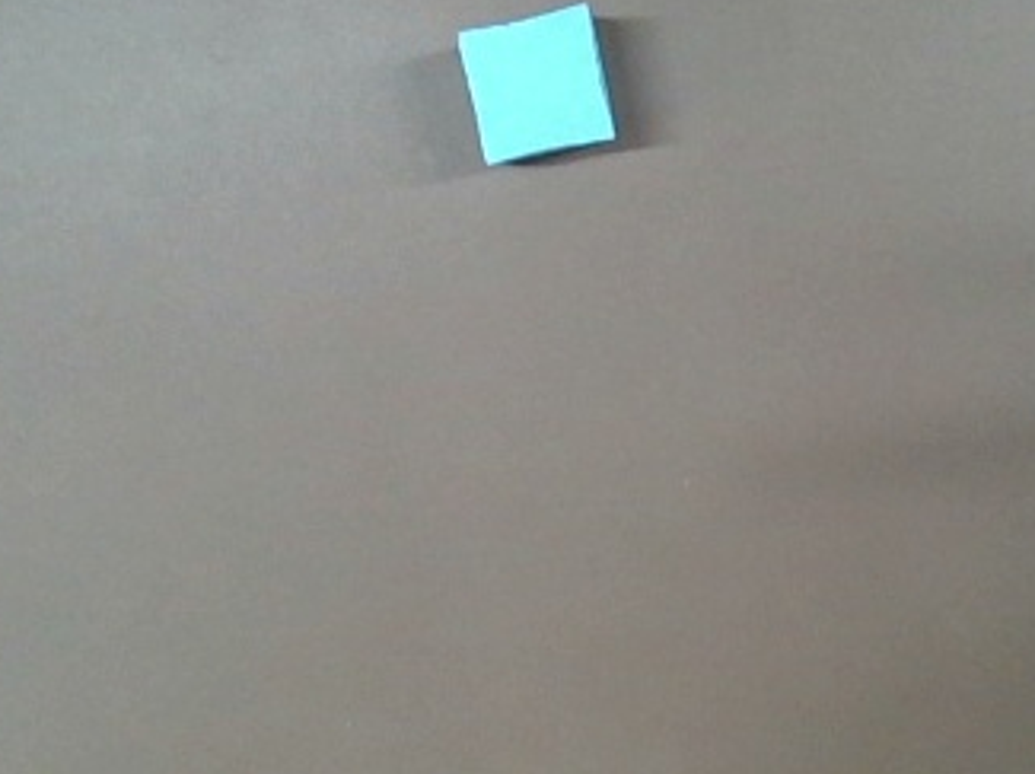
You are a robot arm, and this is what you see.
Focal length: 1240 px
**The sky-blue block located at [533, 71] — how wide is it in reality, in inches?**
2.3

